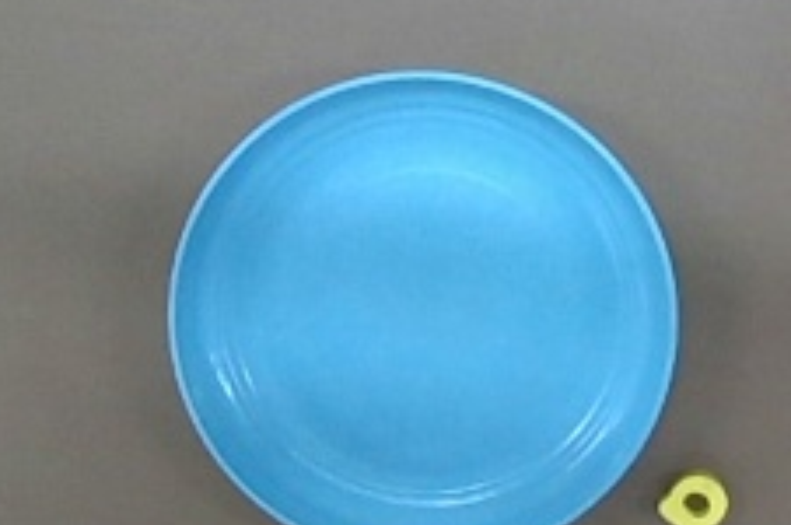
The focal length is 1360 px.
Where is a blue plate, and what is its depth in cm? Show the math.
Pixel: (418, 302)
Edges: (169, 318), (677, 318)
Span in pixels = 677 − 169 = 508 px
Real span ≈ 19.7 cm
Depth = focal length × real span / span in pixels = 1360 × 19.7 / 508 = 52.7 cm
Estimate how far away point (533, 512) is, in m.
0.545
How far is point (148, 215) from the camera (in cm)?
54.6
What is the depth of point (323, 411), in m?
0.552
